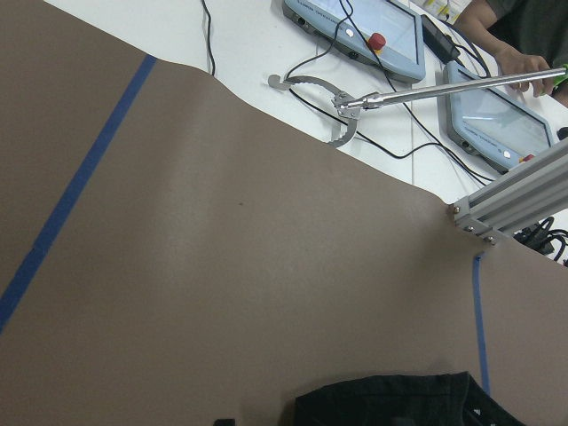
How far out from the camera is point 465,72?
0.859 metres

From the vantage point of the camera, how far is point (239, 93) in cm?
57.0

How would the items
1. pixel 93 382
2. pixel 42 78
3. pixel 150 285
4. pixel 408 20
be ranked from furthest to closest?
1. pixel 408 20
2. pixel 42 78
3. pixel 150 285
4. pixel 93 382

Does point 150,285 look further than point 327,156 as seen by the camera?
No

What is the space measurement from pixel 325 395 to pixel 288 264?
0.346 feet

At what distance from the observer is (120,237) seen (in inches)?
11.55

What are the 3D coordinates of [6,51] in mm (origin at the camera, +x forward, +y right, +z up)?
(317, -215, 127)

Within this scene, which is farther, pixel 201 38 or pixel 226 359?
pixel 201 38

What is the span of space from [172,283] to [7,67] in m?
0.207

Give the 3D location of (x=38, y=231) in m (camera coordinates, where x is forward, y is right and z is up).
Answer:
(0.270, -0.161, -0.010)

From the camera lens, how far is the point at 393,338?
0.365m

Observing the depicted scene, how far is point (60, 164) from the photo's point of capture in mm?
297

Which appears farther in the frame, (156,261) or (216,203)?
(216,203)

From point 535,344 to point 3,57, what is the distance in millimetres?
573

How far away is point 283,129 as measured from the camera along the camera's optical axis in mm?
421

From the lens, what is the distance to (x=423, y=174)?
68.0 cm

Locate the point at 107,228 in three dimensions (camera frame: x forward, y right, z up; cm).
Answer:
(29.2, -12.5, -0.9)

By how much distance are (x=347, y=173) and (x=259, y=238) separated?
0.138 meters

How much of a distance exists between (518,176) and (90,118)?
40.3 centimetres

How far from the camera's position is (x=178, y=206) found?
1.070 ft

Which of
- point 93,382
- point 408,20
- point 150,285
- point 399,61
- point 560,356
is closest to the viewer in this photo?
point 93,382

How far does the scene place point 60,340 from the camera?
248 mm

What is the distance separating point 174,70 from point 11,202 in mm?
189
